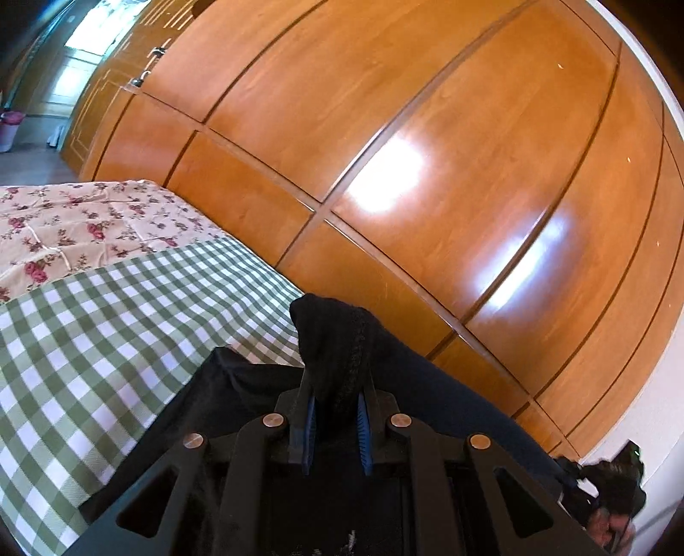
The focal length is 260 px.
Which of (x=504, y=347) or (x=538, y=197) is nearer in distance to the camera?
(x=538, y=197)

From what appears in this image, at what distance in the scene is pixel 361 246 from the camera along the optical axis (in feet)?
1.655

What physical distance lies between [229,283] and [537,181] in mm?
635

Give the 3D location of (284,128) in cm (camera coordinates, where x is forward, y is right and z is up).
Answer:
(44.8, -10.5, 33.9)

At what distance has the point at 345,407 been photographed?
0.319 feet

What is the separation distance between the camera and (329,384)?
101 millimetres

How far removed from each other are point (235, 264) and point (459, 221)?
16.47 inches

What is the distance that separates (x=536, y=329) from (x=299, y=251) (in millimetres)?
585

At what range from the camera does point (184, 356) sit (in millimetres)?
194

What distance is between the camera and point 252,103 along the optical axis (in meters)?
0.431

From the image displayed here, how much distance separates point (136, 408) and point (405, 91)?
619 millimetres

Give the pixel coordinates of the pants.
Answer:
(338, 347)

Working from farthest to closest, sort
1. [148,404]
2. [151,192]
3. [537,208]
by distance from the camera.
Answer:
[537,208] > [151,192] > [148,404]

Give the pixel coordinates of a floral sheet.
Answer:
[72, 223]

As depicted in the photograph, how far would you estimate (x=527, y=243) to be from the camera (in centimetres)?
44.9

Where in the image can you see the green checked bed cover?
(98,325)

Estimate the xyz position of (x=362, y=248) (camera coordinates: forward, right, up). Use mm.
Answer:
(505, 50, 93)

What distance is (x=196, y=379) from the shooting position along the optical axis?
0.605 feet

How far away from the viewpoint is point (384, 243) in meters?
0.493

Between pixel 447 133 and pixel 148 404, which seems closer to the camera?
pixel 148 404
